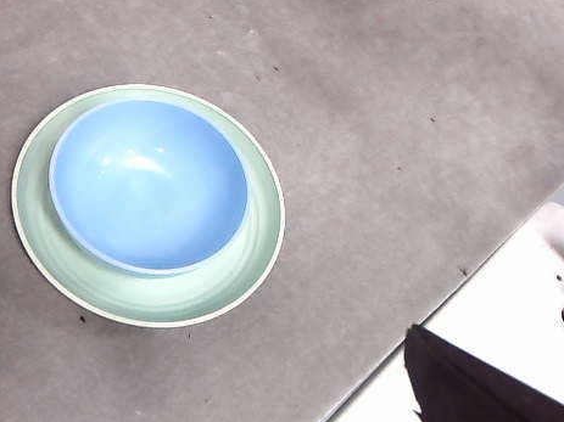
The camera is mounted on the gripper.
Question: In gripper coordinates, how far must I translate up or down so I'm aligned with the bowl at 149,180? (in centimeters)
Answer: Move the gripper 5.9 cm down.

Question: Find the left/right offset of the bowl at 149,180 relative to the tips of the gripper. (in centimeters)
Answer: 4.3 cm to the left or so.

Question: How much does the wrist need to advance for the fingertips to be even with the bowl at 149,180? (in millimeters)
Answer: 311 mm ahead.

